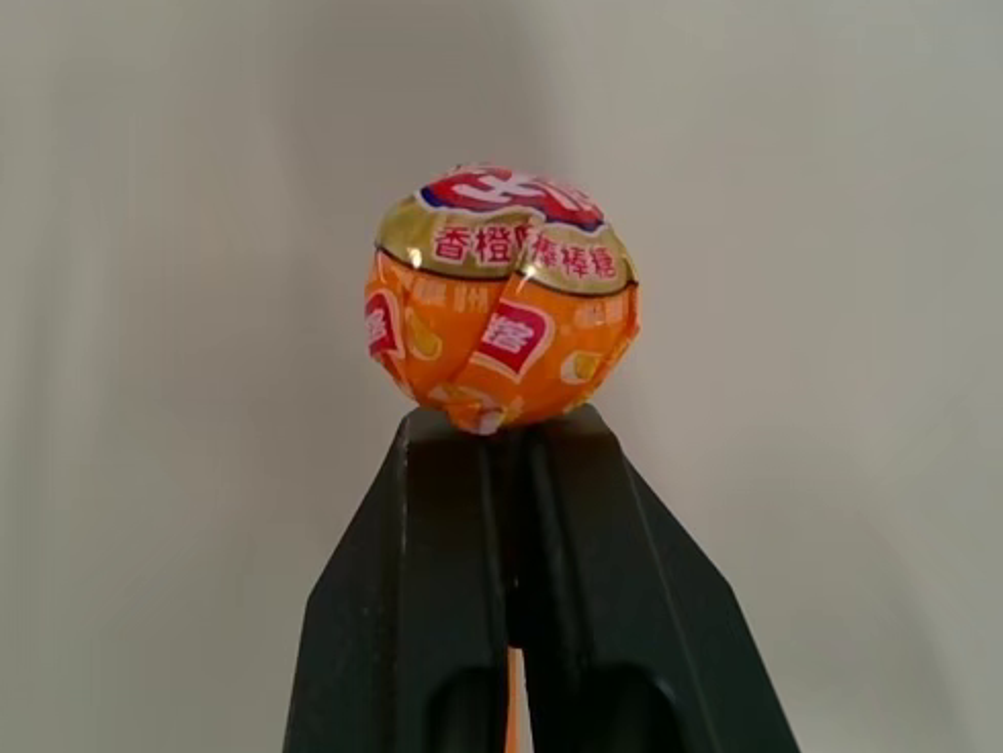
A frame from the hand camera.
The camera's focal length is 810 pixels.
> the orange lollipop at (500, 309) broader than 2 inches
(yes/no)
no
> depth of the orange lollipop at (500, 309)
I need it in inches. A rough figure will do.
3 inches
